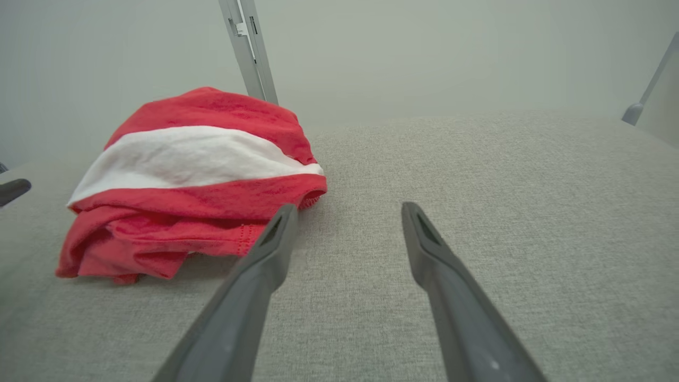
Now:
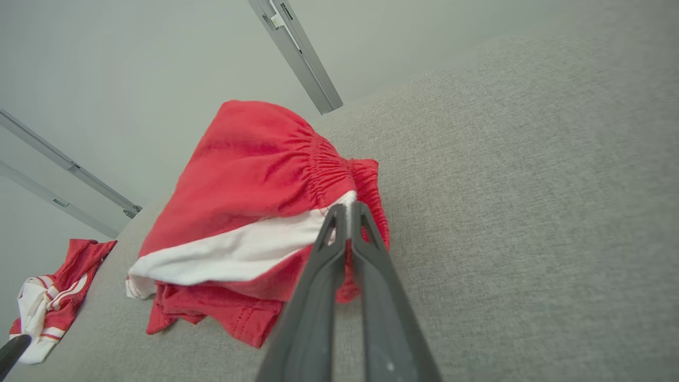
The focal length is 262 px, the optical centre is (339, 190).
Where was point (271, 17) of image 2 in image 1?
[237, 23]
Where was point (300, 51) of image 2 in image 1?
[255, 61]
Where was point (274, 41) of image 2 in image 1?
[232, 43]
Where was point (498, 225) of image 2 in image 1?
[382, 255]
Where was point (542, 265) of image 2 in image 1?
[405, 290]
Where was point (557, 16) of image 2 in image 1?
[460, 114]
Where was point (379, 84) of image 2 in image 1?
[320, 118]
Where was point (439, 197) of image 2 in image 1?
[345, 225]
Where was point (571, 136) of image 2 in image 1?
[445, 202]
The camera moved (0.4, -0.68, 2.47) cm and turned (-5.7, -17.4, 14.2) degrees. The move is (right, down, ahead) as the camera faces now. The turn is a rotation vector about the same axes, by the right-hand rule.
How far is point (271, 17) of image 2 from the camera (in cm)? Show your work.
Match in image 1: (237, 23)
Lens distortion: small
With the camera's turn undone = (237, 23) rotated by (5.7, 17.4, -14.2) degrees = (278, 22)
Disparity in x = 278 − 271 = 7 px, too small to triangulate
Depth ≈ 56.8 cm
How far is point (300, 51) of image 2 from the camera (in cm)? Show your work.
Match in image 1: (255, 61)
Lens distortion: small
With the camera's turn undone = (255, 61) rotated by (5.7, 17.4, -14.2) degrees = (303, 52)
Disparity in x = 303 − 300 = 3 px, too small to triangulate
Depth ≈ 61.3 cm
